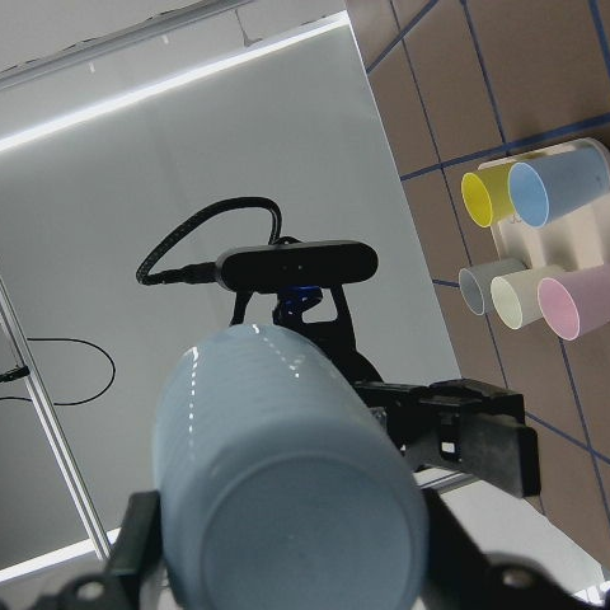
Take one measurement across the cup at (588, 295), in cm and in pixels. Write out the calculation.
Real size ≈ 6.6 cm
Endpoints: (582, 269), (596, 327)
Size in pixels = √((596 − 582)² + (327 − 269)²) = 60 px
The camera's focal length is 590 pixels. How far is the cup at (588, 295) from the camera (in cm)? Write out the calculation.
Distance = focal length × real size ÷ size in pixels = 590 × 6.6 ÷ 60 = 64.9 cm
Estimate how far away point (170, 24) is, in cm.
121.0
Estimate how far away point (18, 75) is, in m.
1.207
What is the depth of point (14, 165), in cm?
231.2
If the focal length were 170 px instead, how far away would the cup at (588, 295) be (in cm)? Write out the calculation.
Distance = focal length × real size ÷ size in pixels = 170 × 6.6 ÷ 60 = 18.7 cm
